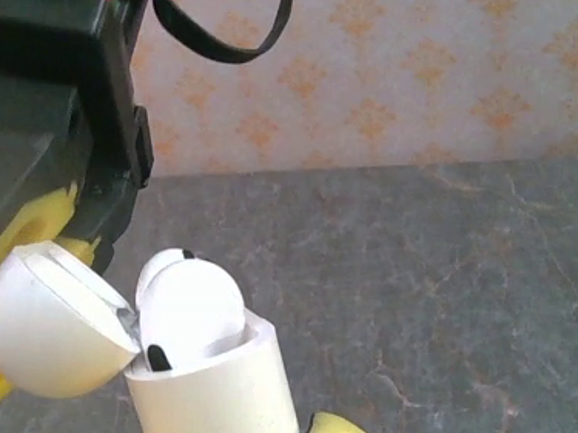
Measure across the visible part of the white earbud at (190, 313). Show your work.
Real size ≈ 1.4 cm
Opposite edges: (140, 318), (244, 308)
Apparent size = √((244 - 140)² + (318 - 308)²) = 104 px
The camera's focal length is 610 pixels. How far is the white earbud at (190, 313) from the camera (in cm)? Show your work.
Depth = focal length · real size / apparent size = 610 · 1.4 / 104 = 8.2 cm
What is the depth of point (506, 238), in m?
0.532
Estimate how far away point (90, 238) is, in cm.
14.4
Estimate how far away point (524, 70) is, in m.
0.626
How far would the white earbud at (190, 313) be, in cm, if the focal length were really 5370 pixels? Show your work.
Depth = focal length · real size / apparent size = 5370 · 1.4 / 104 = 72.3 cm
